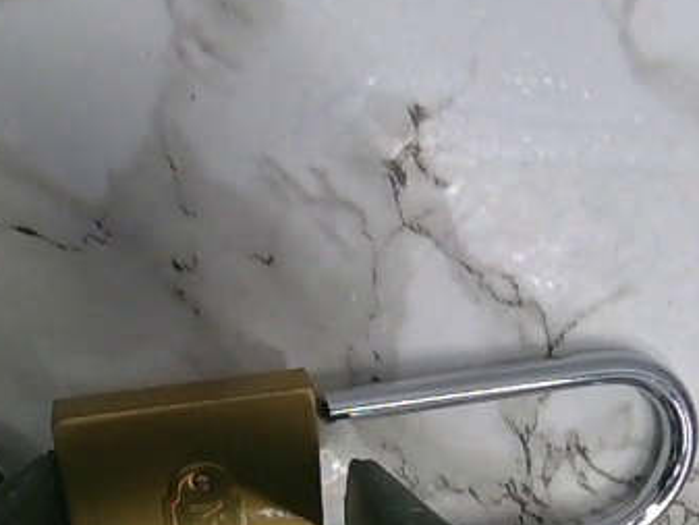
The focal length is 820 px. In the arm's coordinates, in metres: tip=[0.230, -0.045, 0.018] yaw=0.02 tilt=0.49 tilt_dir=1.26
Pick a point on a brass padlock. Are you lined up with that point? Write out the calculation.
Brass padlock: pixel (187, 480)
Going straight down, the gripper lands at: (207, 479)
Gap right in the image ~ -0.004 m
Gap up in the image ~ 0.005 m
Image right, in the arm's axes = (cos(yaw), sin(yaw)) = (cos(0.02), sin(0.02)) = (1.000, 0.020)
Image up, in the arm's axes = (-sin(yaw), cos(yaw)) = (-0.020, 1.000)
Move = gap right * image right + gap up * image up = -0.004 * (1.000, 0.020) + 0.005 * (-0.020, 1.000) = (-0.004, 0.005) m
Target = tip + move = (0.230, -0.045) + (-0.004, 0.005) = (0.226, -0.040) m
Length of the move = sqrt((-0.004)**2 + 0.005**2) = 0.006 m
Lined up (within 0.02 m)? 0.006 < 0.02, so yes
